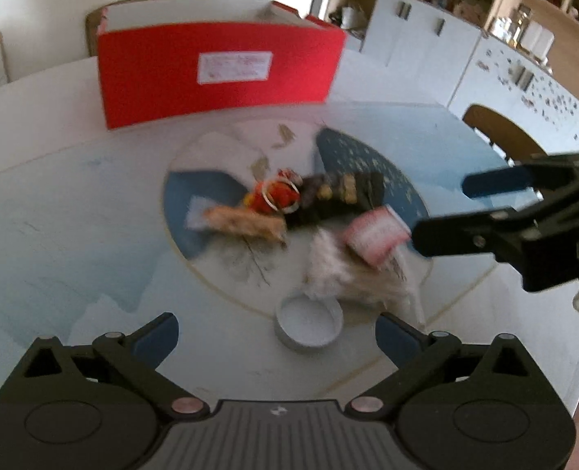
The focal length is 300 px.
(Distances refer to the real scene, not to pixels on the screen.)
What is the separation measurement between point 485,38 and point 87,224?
2.253 metres

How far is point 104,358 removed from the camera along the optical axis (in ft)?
0.245

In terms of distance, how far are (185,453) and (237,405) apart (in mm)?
16

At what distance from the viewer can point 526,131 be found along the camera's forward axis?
4.594 ft

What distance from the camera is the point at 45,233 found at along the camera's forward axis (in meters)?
0.178

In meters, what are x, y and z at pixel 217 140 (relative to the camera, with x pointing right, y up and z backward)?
(-0.069, 0.093, -0.283)

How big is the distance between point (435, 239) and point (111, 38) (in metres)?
0.290

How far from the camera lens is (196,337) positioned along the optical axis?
0.535 feet

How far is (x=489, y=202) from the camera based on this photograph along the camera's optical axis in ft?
1.090

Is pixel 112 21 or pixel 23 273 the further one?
pixel 112 21

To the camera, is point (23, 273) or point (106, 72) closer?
point (23, 273)

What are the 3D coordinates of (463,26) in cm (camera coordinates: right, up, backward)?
(119.4, 141.9, -146.1)

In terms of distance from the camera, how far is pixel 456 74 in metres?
1.680

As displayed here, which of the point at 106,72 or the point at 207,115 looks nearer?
the point at 106,72

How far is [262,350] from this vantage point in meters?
0.167

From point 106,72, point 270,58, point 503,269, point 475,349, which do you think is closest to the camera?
point 475,349

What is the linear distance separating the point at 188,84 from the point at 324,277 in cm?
23.8

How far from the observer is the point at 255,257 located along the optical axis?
0.681 feet

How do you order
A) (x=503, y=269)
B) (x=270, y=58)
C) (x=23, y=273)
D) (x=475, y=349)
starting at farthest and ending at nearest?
1. (x=270, y=58)
2. (x=503, y=269)
3. (x=23, y=273)
4. (x=475, y=349)

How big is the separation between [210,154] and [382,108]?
291 millimetres

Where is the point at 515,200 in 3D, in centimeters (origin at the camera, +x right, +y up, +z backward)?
(33.4, 5.3, -36.0)

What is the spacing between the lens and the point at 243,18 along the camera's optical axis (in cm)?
40.8

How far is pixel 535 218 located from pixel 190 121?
0.311 metres
